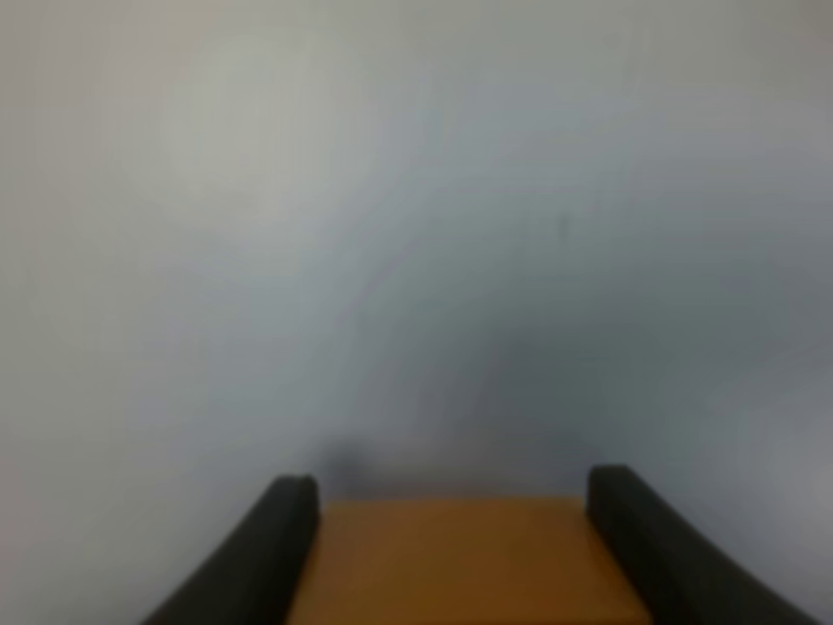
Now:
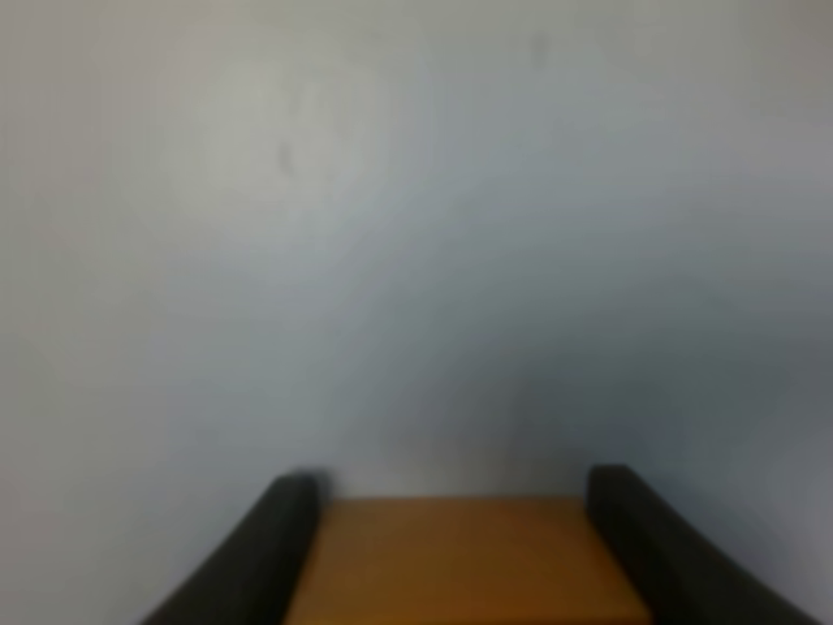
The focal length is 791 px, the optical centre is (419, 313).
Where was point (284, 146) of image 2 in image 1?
[364, 313]
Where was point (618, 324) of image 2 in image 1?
[632, 444]
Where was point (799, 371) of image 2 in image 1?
[775, 475]
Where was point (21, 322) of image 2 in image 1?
[155, 462]
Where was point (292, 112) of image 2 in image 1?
[371, 287]
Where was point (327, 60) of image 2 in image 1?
[399, 245]
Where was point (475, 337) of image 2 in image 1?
[518, 458]
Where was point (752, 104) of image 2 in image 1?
[737, 269]
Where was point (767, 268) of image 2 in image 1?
[749, 396]
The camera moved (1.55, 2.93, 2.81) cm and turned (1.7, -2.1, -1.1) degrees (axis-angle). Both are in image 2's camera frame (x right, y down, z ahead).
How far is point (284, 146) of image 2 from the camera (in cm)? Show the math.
Same point in image 1: (364, 313)
Lens distortion: small
Corrected for the turn = (364, 313) rotated by (-1.7, 2.1, 1.1) degrees = (393, 336)
Parallax in y = 336 − 146 = 190 px
Pixels from centre = 336 − 313 = 23 px
Depth = (focal length × move down − pixels from centre × move ahead) ÷ parallax = (791 × 2.93 − 23 × 2.81) ÷ 190 = (2317.63 − 64.63) ÷ 190 = 2253 ÷ 190 = 11.9 cm
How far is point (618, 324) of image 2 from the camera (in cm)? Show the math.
Same point in image 1: (632, 444)
Lens distortion: small
Corrected for the turn = (632, 444) rotated by (-1.7, 2.1, 1.1) degrees = (662, 474)
Parallax in y = 474 − 324 = 150 px
Pixels from centre = 474 − 313 = 161 px
Depth = (focal length × move down − pixels from centre × move ahead) ÷ parallax = (791 × 2.93 − 161 × 2.81) ÷ 150 = (2317.63 − 452.41) ÷ 150 = 1865.22 ÷ 150 = 12.4 cm
